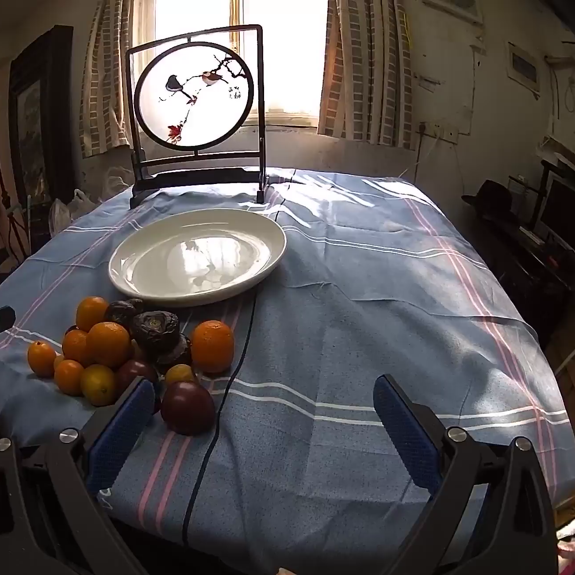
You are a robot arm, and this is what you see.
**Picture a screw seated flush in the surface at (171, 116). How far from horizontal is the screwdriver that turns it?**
about 1°

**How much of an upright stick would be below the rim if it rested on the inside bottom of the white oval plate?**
about 2.8 centimetres

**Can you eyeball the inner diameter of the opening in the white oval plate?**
about 24.6 centimetres

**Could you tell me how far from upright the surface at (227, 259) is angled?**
about 88°

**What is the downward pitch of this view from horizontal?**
about 35°

